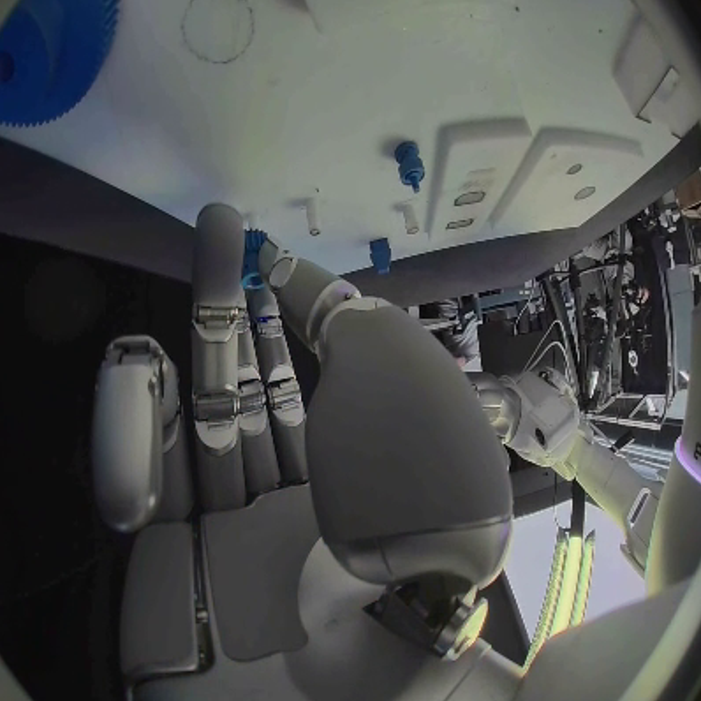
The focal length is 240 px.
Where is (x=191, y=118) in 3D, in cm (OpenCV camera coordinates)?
(-6.3, -7.7, 6.4)

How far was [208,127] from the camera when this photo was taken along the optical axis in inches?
2.82

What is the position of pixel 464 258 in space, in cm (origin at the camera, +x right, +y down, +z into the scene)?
(16.8, -10.6, 31.9)

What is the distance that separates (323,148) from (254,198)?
51 millimetres

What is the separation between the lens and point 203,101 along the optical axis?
6.0cm

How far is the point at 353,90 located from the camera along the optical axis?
76 mm

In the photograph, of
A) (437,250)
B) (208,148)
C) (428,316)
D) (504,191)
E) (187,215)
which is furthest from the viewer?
(428,316)

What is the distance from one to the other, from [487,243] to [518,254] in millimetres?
110

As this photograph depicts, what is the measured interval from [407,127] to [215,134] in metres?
0.092

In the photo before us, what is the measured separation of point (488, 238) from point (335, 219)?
0.192m

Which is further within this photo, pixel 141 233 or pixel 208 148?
pixel 141 233

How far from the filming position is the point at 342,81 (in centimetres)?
7.1

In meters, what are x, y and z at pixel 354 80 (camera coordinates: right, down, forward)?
(0.005, -0.086, 0.071)

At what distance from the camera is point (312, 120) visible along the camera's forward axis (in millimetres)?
87

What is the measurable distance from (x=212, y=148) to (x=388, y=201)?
0.122 meters

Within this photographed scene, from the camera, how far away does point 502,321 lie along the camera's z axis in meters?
1.349

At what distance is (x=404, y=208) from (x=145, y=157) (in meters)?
0.171

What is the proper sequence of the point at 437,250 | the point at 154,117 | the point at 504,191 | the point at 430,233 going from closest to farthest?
the point at 154,117 → the point at 504,191 → the point at 430,233 → the point at 437,250

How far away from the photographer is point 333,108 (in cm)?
8.3

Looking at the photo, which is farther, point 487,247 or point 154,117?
point 487,247

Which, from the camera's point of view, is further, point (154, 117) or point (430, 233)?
point (430, 233)

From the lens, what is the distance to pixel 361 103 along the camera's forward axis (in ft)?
0.270

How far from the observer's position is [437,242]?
235 mm
